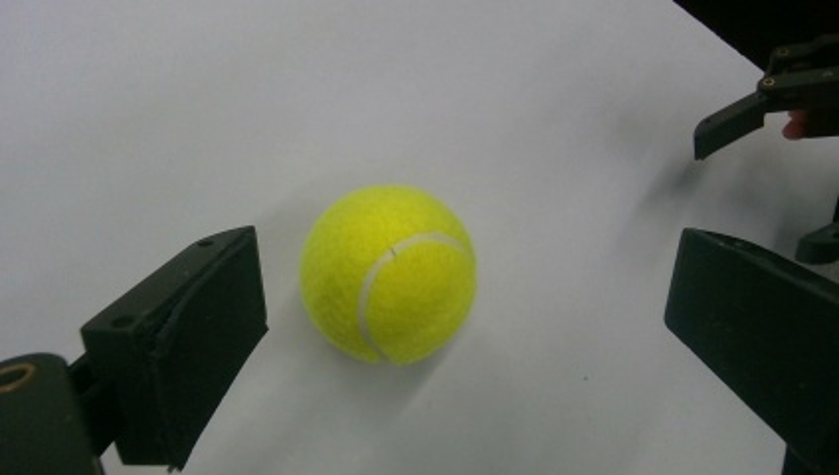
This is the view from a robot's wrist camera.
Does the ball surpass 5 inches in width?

no

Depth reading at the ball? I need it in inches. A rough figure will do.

5

